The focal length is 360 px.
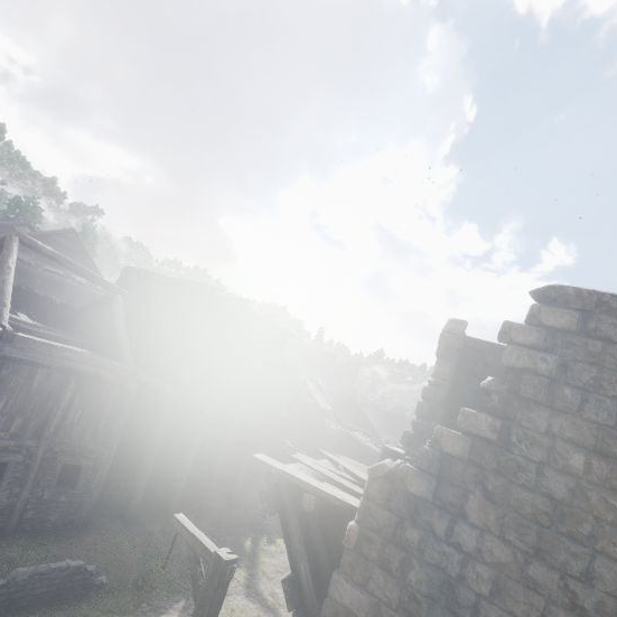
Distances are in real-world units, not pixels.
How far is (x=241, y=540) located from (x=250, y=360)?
9.78m

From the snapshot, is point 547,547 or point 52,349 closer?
point 547,547

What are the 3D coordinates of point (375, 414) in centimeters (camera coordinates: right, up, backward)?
(1333, -2145, -7437)

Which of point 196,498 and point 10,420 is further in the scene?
point 196,498

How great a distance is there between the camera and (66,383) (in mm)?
11879

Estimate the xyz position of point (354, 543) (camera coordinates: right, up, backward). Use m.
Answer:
(0.75, -3.98, -6.29)

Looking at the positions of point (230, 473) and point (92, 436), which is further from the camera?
point (230, 473)

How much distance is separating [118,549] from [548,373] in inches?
590

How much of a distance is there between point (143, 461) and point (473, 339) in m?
13.7

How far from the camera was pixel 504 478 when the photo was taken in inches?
228

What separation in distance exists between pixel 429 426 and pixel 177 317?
531 inches

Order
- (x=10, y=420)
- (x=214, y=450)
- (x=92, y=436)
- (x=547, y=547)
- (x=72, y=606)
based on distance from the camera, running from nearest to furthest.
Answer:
1. (x=547, y=547)
2. (x=72, y=606)
3. (x=10, y=420)
4. (x=92, y=436)
5. (x=214, y=450)

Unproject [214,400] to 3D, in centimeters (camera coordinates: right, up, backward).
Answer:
(-482, -464, -1811)

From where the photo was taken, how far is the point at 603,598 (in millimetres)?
5037

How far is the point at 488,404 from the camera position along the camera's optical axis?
6.17 metres

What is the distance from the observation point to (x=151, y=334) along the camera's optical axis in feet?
60.9

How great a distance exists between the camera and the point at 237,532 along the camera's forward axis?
1825 centimetres

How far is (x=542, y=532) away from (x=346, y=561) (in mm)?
3034

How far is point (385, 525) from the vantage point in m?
6.23

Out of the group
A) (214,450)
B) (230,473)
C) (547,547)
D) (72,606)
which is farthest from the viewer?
(230,473)

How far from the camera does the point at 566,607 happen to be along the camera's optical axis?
514 cm

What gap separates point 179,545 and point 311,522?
10274 millimetres

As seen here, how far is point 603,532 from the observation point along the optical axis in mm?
5217
